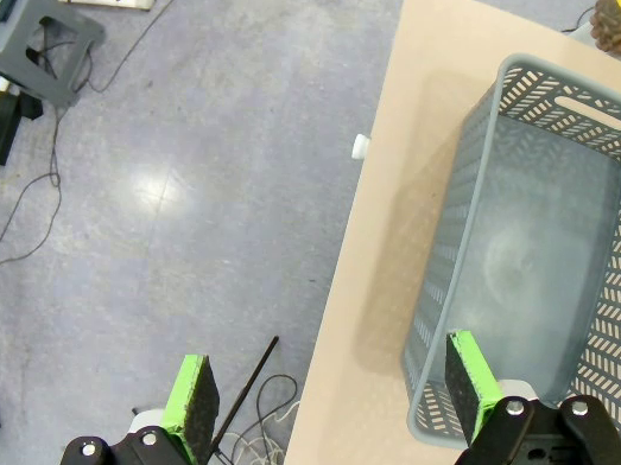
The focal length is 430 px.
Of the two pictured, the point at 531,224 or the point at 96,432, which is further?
the point at 96,432

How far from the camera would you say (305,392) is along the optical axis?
1.386ft

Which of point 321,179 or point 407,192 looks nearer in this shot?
point 407,192

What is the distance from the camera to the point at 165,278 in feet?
4.388

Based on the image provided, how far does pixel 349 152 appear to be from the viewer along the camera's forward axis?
4.232ft

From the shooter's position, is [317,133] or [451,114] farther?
[317,133]

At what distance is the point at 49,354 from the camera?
4.530 ft

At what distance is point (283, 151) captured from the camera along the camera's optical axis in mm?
1305

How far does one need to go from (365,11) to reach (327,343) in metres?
1.211

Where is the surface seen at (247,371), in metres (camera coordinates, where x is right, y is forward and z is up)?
(-0.205, 1.321, -0.446)

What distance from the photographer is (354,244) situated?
41.6cm

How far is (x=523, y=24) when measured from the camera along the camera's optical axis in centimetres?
39.8

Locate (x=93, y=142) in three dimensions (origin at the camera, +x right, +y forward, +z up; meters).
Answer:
(-0.765, 1.356, 0.309)

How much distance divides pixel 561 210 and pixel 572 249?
0.146 ft

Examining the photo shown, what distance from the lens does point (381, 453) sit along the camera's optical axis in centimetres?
41.9

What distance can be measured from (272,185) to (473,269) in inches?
37.94

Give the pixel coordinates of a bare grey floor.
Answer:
[197,114]

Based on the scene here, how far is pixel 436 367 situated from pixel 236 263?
0.981m
